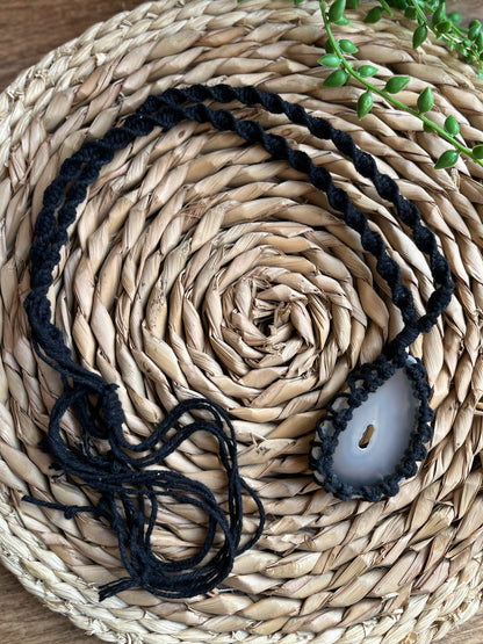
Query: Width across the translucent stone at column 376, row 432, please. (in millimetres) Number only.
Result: 38
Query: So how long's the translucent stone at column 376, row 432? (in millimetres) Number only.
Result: 65
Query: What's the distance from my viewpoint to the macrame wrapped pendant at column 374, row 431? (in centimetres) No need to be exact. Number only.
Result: 56
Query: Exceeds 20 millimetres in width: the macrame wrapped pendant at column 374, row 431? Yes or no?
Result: yes
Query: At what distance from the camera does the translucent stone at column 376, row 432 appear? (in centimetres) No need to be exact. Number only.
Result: 56
